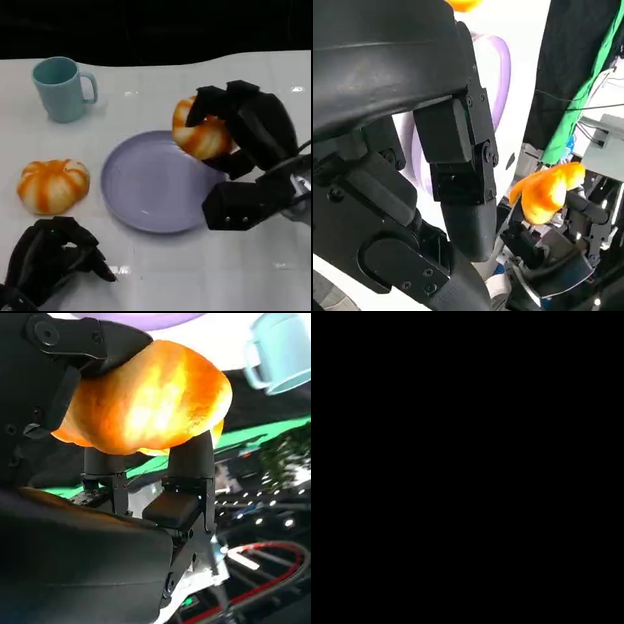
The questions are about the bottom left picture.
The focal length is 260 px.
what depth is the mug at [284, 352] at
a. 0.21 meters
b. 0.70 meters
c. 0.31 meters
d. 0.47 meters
c
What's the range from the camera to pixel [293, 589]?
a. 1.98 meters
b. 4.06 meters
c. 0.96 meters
b
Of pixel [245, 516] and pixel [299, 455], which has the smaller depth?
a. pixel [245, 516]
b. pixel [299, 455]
b
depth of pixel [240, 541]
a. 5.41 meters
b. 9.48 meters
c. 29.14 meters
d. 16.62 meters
a
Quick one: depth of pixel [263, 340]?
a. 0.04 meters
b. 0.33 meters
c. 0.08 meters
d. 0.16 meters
b
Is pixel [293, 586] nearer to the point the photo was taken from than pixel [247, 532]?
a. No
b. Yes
b
